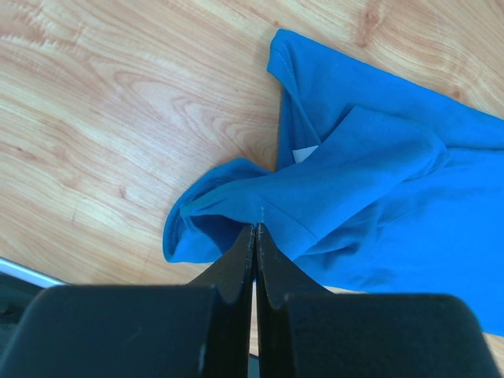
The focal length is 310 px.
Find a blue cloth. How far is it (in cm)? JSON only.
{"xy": [392, 208], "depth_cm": 24.5}
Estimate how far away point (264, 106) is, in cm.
23.0
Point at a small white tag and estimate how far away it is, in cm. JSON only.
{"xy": [302, 153], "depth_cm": 23.2}
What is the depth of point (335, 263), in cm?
23.7
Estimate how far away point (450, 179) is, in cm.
24.5
